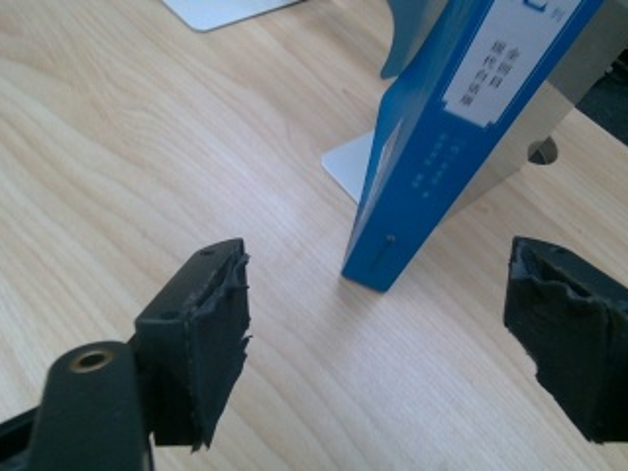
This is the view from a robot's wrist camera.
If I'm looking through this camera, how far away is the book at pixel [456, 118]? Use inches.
about 5.7 in
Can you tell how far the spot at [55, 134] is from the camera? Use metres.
about 0.256 m
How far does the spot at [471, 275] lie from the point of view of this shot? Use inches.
about 10.0 in
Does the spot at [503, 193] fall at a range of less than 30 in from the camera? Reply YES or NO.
YES
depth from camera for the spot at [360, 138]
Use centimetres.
about 29.8 cm
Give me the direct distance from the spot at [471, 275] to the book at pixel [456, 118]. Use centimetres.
about 13.6 cm
